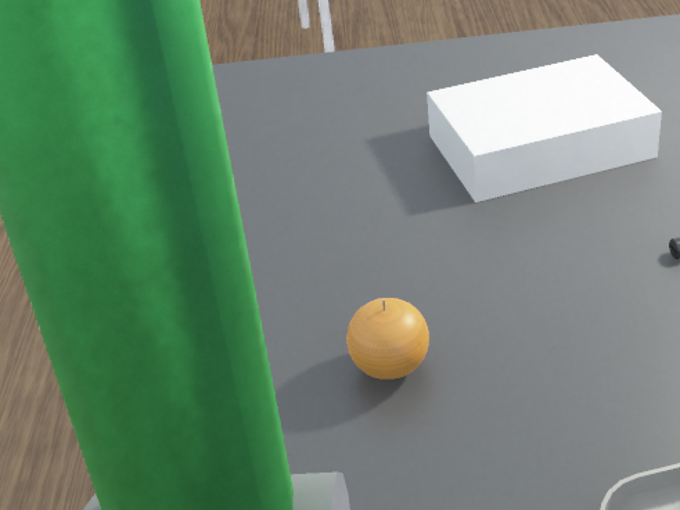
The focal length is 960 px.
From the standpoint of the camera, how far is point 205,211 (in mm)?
307

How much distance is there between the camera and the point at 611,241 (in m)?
0.890

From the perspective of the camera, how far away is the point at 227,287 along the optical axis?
327 millimetres

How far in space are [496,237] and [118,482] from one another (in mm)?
616

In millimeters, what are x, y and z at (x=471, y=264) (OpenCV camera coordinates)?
(122, 8, 888)

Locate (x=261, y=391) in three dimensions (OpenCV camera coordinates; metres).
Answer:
(-0.029, 0.050, 0.360)

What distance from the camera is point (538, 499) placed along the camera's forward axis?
2.213 feet

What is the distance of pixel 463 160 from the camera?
968 millimetres

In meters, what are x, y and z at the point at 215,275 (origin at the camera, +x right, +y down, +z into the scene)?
(-0.041, 0.006, 0.318)

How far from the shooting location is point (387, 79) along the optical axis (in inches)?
47.03

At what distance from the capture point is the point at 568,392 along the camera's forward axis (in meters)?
0.749

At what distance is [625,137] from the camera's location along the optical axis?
0.964 m

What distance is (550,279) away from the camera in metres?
0.858
